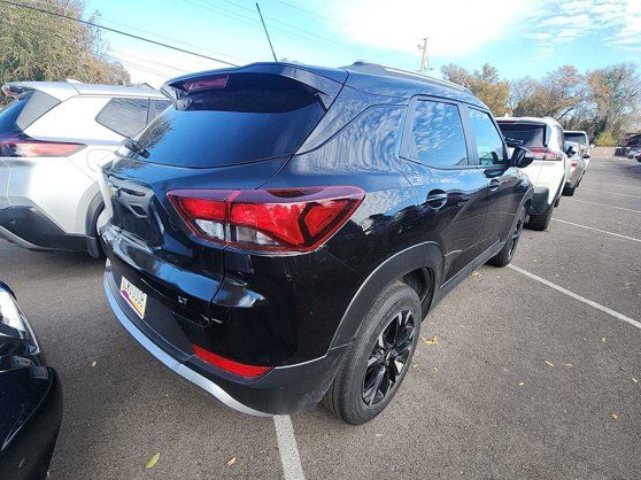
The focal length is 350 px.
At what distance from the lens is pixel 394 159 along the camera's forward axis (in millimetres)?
1816

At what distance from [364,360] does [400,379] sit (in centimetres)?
59

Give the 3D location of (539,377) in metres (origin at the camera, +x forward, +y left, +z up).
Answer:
(2.67, -1.61, -1.02)

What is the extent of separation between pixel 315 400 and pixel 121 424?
47.9 inches

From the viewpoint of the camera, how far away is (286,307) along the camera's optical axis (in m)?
1.37

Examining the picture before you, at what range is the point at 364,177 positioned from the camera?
160 cm

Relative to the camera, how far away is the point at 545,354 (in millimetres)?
2959

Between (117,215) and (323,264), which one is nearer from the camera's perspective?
(323,264)

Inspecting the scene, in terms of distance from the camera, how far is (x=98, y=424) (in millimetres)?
1956

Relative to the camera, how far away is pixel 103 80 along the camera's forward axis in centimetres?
2508

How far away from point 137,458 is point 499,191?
3378 mm

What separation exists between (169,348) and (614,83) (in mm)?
73018

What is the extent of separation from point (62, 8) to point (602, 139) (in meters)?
67.8

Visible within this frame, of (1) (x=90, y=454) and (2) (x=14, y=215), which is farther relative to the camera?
(2) (x=14, y=215)

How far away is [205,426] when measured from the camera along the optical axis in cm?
200

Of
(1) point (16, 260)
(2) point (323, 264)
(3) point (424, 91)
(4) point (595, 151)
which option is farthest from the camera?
(4) point (595, 151)

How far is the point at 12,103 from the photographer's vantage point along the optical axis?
333cm

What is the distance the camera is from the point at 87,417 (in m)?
1.99

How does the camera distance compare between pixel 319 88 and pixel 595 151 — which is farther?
pixel 595 151

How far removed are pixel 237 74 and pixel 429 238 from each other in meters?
1.39

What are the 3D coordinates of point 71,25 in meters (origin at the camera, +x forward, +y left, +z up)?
(20.97, 15.56, 13.38)

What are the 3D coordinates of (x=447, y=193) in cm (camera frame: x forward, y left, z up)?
(223, -79, 29)

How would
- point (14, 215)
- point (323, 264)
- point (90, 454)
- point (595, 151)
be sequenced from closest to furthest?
point (323, 264)
point (90, 454)
point (14, 215)
point (595, 151)
